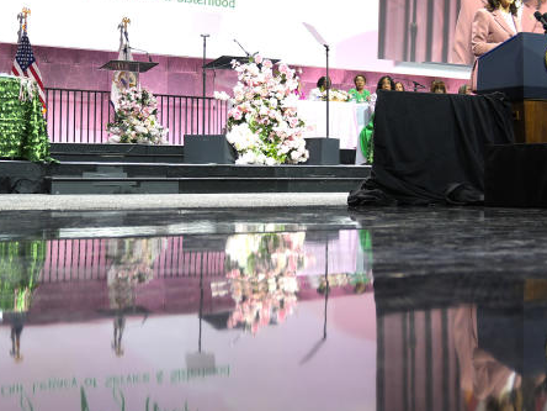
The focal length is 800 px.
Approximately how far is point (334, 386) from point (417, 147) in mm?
3496

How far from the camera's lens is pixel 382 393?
524 millimetres

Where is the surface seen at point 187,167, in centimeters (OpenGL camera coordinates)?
(-65, 30, -624)

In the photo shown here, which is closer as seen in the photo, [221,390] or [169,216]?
[221,390]

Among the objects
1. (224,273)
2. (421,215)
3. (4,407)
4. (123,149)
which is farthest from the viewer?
(123,149)

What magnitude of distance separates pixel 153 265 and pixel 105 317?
0.52 meters

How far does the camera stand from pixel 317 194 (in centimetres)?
595

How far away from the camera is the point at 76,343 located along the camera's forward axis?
2.41 ft

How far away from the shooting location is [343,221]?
2704mm

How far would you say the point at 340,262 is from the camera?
1434mm

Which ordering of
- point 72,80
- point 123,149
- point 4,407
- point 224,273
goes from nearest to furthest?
point 4,407
point 224,273
point 123,149
point 72,80

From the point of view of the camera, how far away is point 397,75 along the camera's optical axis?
1072 cm

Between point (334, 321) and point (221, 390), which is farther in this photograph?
point (334, 321)

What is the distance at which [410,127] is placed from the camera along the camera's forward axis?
12.9 ft

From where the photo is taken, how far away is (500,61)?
3995mm

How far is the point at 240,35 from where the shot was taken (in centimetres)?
907

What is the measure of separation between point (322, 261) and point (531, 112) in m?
2.78

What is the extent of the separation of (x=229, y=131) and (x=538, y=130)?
3.10 metres

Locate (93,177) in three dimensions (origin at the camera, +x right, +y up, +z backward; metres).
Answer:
(-1.27, 0.21, -5.88)

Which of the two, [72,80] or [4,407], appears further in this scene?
[72,80]

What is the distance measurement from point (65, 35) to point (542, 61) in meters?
5.84

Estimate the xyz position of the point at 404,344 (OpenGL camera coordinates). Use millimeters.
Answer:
(112, -118, -683)

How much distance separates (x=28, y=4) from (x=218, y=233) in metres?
6.85
